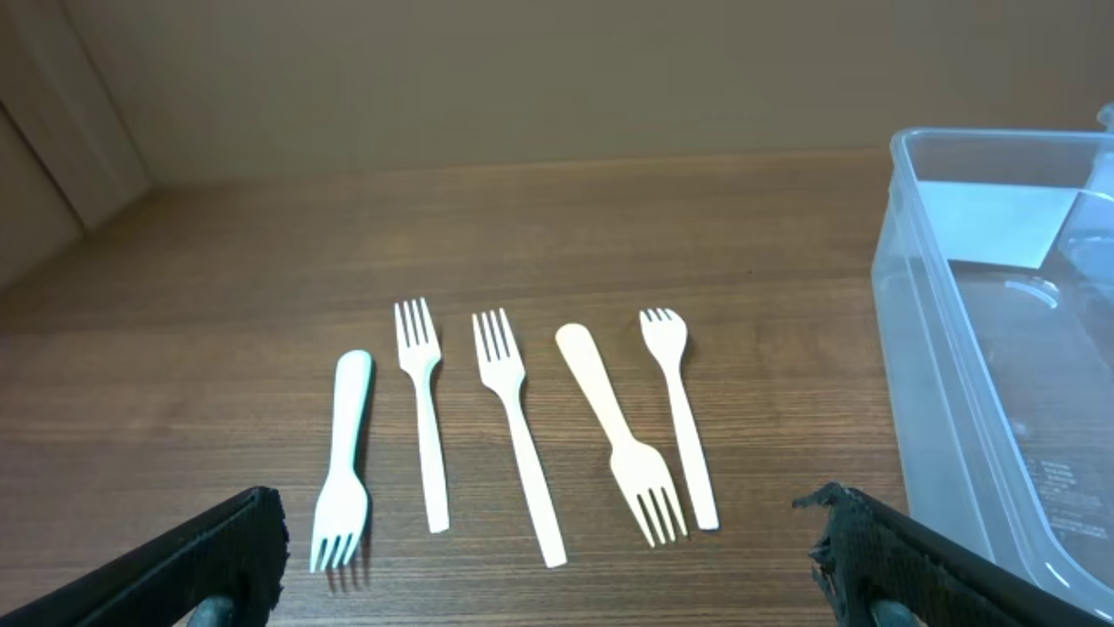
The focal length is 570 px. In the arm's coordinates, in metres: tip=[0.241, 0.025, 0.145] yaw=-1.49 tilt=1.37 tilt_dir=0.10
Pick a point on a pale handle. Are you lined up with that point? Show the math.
Pale handle: pixel (575, 338)
Going straight down, the gripper lands: below the picture
Gap right in the picture ≈ -0.001 m
Gap up in the picture ≈ 0.230 m
Picture right, in the arm's axes = (cos(yaw), sin(yaw)) = (cos(-1.49), sin(-1.49)) = (0.081, -0.997)
Picture up, in the arm's axes = (-sin(yaw), cos(yaw)) = (0.997, 0.081)
Move = gap right × picture right + gap up × picture up = -0.001 × (0.081, -0.997) + 0.230 × (0.997, 0.081) = (0.229, 0.020) m
Target = tip + move = (0.241, 0.025) + (0.229, 0.020) = (0.470, 0.045) m
Distance to move = √(0.229² + 0.020²) = 0.230 m
Lined up (within 0.02 m)? 0.230 ≥ 0.02, so no
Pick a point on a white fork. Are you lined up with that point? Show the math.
White fork: pixel (420, 349)
Going straight down, the gripper lands: below the picture
Gap right in the picture ≈ -0.105 m
Gap up in the picture ≈ 0.228 m
Picture right, in the arm's axes = (cos(yaw), sin(yaw)) = (cos(-1.49), sin(-1.49)) = (0.081, -0.997)
Picture up, in the arm's axes = (-sin(yaw), cos(yaw)) = (0.997, 0.081)
Move = gap right × picture right + gap up × picture up = -0.105 × (0.081, -0.997) + 0.228 × (0.997, 0.081) = (0.219, 0.123) m
Target = tip + move = (0.241, 0.025) + (0.219, 0.123) = (0.460, 0.148) m
Distance to move = √(0.219² + 0.123²) = 0.251 m
Lined up (within 0.02 m)? 0.251 ≥ 0.02, so no
